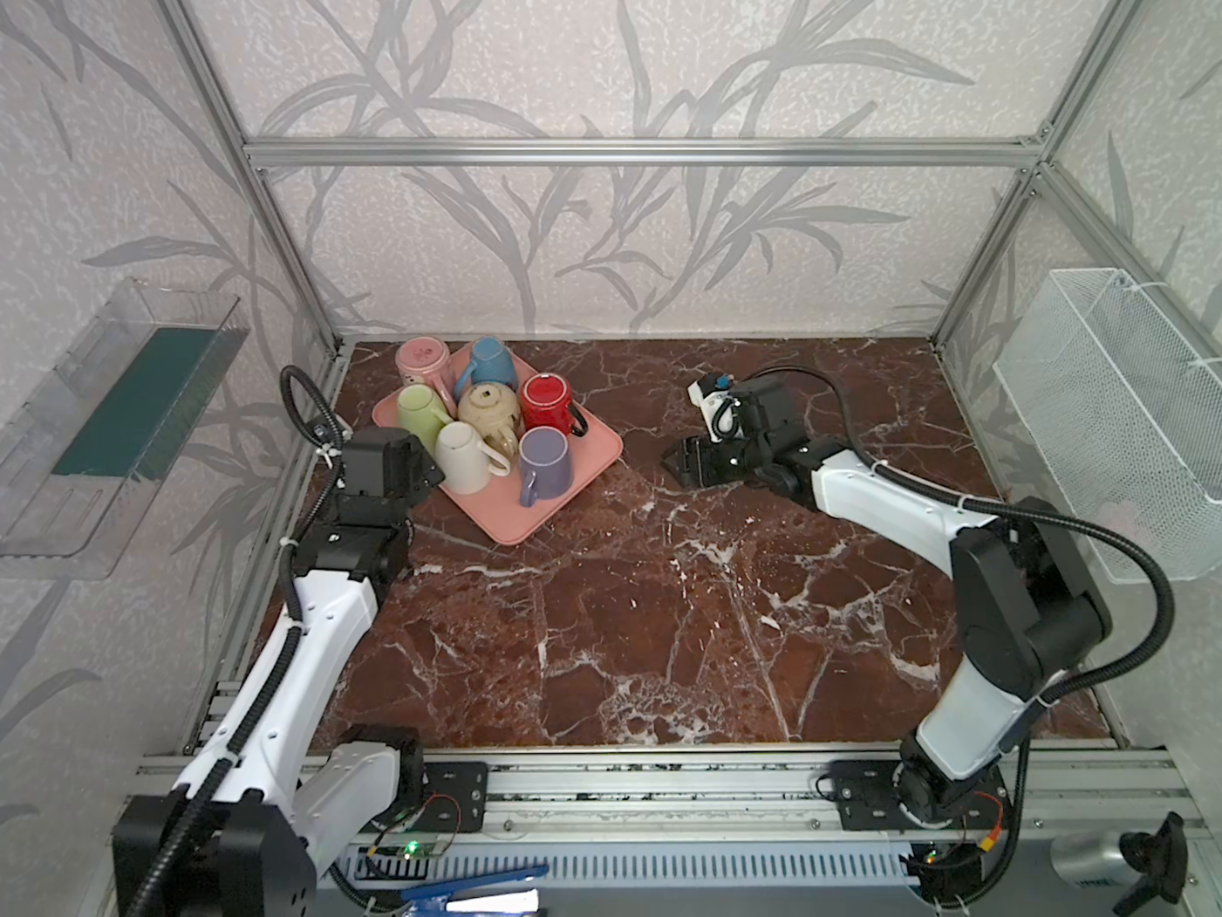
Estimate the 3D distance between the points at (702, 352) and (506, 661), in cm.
65.2
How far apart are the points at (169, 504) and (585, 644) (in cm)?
57.7
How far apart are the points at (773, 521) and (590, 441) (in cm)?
32.3
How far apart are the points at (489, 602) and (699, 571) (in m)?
0.304
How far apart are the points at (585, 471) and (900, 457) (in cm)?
52.5
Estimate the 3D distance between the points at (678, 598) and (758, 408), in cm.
33.2
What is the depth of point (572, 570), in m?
0.943
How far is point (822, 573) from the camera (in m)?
0.940
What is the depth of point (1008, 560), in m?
0.483
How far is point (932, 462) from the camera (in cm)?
106.9
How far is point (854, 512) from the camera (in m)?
0.635
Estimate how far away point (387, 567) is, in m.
0.573
